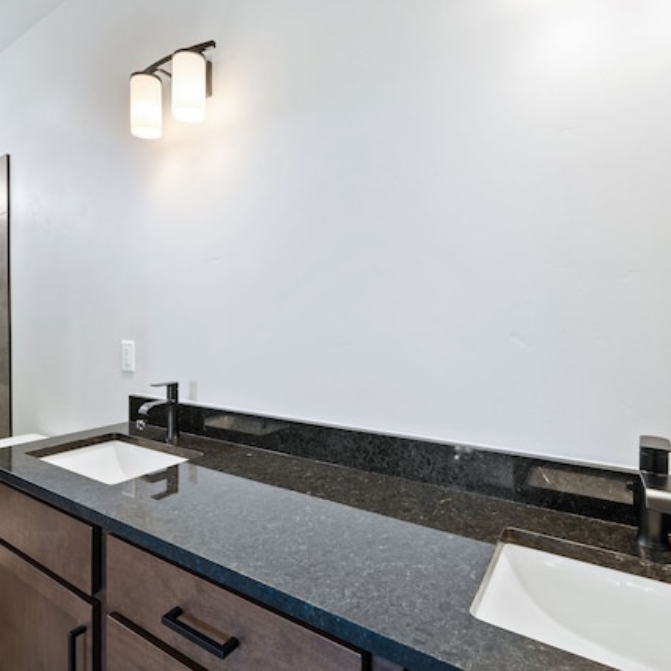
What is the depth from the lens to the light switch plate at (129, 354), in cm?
171.6
